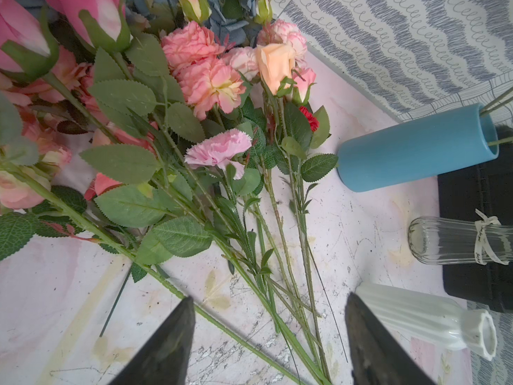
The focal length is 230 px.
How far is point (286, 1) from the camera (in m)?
0.424
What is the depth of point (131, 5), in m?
0.255
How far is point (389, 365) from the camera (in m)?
0.063
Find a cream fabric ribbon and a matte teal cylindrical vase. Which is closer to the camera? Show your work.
Cream fabric ribbon: at (483, 248), depth ≈ 43.9 cm
Matte teal cylindrical vase: at (439, 143), depth ≈ 31.4 cm
Comparison: 31.4 < 43.9
Closer: matte teal cylindrical vase
